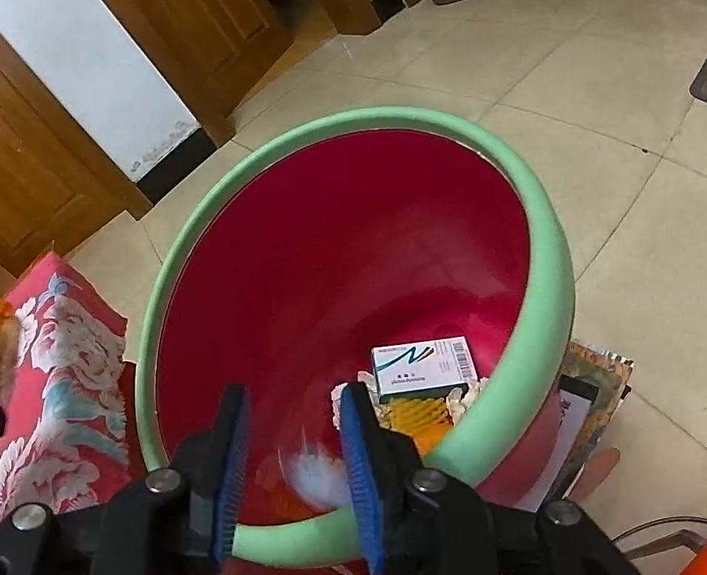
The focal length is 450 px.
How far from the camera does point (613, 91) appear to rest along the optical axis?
97.0 cm

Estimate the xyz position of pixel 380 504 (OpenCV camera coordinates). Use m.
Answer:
(0.006, 0.040, 0.076)

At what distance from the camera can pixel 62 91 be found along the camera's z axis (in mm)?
1273

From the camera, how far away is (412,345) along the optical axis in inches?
15.96

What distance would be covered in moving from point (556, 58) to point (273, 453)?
135.2 centimetres

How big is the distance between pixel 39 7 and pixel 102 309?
4.908 ft

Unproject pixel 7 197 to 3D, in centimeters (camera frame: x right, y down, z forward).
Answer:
(-154.6, -41.3, 157.7)

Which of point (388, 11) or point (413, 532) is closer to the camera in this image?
point (413, 532)

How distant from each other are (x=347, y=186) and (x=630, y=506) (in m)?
0.56

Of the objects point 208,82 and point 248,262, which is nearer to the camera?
point 248,262

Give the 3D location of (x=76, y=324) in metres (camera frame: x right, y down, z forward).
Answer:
(-0.206, 0.029, 0.293)

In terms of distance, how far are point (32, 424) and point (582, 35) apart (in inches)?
64.29

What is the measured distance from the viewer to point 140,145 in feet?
5.10

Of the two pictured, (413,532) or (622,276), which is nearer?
(413,532)

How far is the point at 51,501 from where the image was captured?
0.16 metres

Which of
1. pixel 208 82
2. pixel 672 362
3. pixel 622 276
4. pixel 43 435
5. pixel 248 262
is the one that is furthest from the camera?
pixel 208 82

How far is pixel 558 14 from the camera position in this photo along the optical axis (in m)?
1.32

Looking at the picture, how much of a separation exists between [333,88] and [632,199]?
122.1 centimetres

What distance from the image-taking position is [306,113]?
1.58 m

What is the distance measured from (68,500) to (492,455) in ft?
0.59

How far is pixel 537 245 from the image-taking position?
151mm

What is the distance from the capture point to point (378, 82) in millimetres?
1511

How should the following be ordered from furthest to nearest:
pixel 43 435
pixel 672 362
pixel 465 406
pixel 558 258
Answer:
pixel 672 362 > pixel 465 406 > pixel 43 435 > pixel 558 258
